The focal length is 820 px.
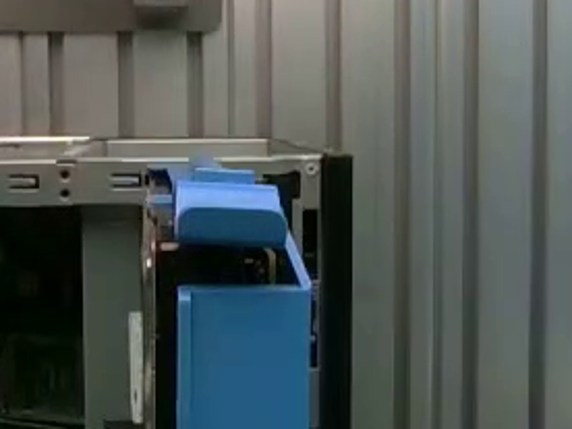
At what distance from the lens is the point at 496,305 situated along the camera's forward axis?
50.5 cm

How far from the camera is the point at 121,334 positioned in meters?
0.317

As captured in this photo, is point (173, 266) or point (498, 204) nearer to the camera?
point (173, 266)

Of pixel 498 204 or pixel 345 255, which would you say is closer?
pixel 345 255

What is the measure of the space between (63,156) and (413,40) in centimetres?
24.3

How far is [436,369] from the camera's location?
0.505 m

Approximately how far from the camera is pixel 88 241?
0.310 metres

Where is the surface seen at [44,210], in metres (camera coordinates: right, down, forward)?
(-0.132, -0.002, 0.437)

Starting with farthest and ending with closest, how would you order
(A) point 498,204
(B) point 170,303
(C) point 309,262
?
(A) point 498,204 > (C) point 309,262 > (B) point 170,303

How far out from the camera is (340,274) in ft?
1.031

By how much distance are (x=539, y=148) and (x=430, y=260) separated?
90mm

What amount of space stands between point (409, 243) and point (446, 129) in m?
0.069

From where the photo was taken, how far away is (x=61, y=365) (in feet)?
1.470

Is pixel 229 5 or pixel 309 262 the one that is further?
pixel 229 5

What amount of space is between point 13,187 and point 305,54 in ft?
0.741

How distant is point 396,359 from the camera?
50.1 centimetres

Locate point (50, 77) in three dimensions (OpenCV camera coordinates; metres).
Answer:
(-0.133, -0.077, 0.449)

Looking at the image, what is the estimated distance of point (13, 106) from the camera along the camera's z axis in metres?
0.446

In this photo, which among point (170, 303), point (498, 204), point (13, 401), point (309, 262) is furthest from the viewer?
point (498, 204)

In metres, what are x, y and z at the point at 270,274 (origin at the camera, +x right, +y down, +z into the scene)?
(-0.003, 0.009, 0.128)

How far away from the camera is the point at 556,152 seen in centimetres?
49.8

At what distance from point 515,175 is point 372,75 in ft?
0.331

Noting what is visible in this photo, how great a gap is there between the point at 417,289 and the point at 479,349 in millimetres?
51
